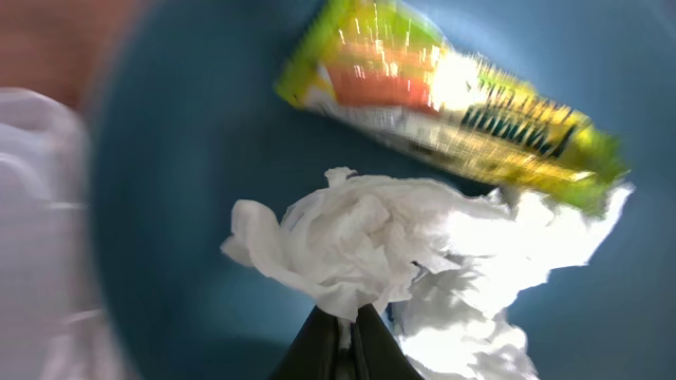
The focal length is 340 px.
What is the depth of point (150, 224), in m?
0.116
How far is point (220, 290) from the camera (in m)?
0.125
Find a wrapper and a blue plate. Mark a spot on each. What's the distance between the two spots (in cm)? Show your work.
Wrapper: at (376, 73), depth ≈ 13.6 cm
Blue plate: at (205, 144), depth ≈ 13.0 cm
Gap across the image ≈ 7.2 cm
Depth gap = 13.6 − 13.0 = 0.6 cm
Distance = √(gap across the image² + depth gap²) = √(7.2² + 0.6²) = 7.2 cm
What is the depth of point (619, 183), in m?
0.119
